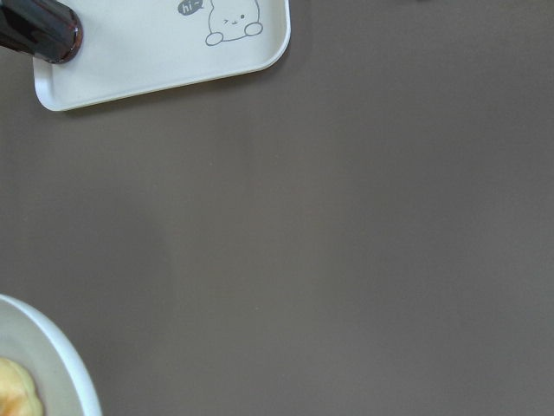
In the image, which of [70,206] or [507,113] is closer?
[507,113]

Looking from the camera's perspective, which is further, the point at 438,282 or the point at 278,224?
the point at 278,224

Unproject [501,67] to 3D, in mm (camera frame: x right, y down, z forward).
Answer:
(166, -103, 296)

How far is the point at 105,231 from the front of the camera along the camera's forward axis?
0.43m

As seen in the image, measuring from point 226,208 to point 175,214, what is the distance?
0.190 feet

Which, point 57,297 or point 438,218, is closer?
point 438,218

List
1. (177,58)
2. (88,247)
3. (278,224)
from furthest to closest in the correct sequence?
(88,247)
(177,58)
(278,224)

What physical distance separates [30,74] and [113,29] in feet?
0.42

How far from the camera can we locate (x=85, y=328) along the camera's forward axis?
44.6 centimetres

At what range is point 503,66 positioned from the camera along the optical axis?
0.30 m

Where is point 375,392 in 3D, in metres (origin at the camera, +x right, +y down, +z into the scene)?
(0.081, 0.155, 0.335)

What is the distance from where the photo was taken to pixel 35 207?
468 mm

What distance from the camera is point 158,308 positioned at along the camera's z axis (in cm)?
41.0

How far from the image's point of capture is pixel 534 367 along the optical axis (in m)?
0.29

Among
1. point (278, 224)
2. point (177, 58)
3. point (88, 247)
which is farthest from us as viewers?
point (88, 247)

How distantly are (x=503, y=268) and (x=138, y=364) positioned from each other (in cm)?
35.8

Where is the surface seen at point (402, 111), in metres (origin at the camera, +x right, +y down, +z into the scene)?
(0.100, -0.077, 0.321)

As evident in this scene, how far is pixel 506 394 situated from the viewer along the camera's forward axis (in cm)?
30.1

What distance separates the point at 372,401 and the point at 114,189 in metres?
0.33

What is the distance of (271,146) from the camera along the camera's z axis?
36.2 cm

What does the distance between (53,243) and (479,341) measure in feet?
1.46

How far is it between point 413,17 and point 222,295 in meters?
0.29

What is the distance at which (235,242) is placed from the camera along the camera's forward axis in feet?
1.24
